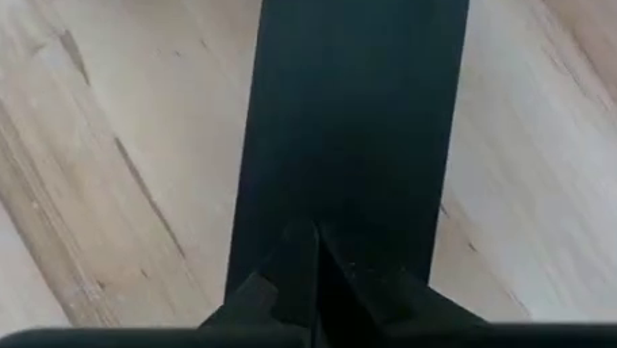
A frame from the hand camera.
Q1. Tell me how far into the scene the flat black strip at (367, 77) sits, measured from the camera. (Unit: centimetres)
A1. 10.9 centimetres

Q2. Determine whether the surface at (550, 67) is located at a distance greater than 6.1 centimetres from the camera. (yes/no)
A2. Yes

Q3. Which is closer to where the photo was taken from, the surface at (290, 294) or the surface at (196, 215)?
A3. The surface at (290, 294)

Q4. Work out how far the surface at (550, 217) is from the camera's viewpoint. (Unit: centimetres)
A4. 15.2 centimetres

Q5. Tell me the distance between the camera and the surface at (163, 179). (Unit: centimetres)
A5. 16.5 centimetres

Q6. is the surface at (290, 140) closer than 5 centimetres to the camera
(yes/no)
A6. No

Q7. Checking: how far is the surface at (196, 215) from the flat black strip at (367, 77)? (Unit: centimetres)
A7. 8.9 centimetres

